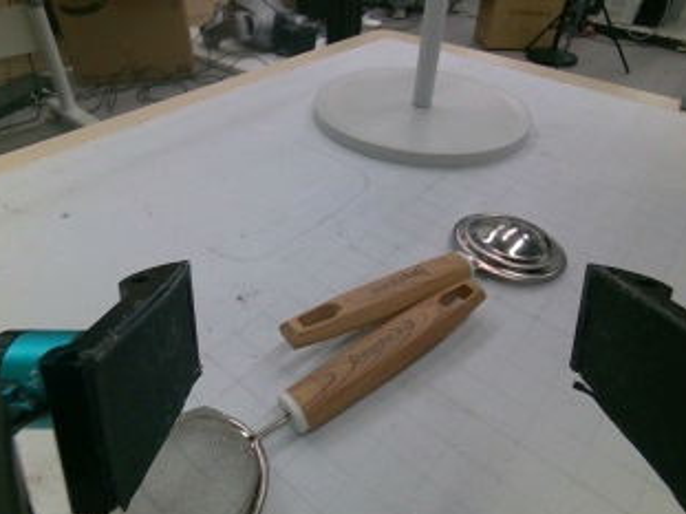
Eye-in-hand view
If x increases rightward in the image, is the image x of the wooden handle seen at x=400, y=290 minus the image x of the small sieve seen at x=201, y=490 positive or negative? positive
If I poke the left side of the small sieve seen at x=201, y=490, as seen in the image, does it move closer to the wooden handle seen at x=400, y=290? yes
